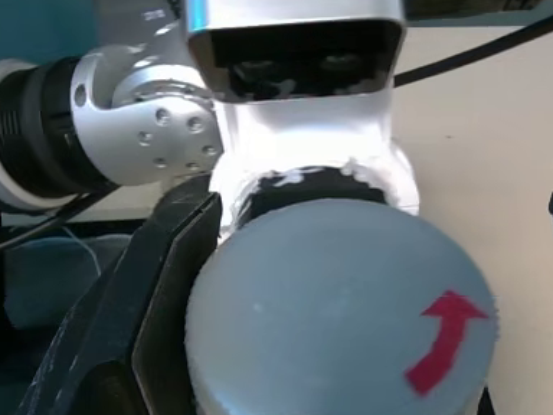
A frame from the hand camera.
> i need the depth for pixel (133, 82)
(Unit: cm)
21.8 cm
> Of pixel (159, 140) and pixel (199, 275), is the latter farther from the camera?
No
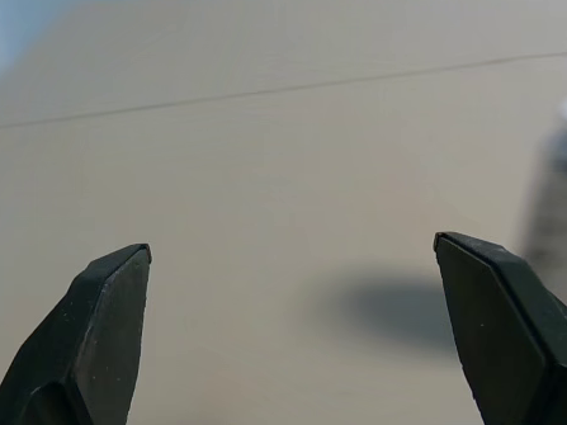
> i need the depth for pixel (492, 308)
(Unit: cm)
9.8 cm
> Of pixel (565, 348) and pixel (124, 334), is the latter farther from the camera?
Yes
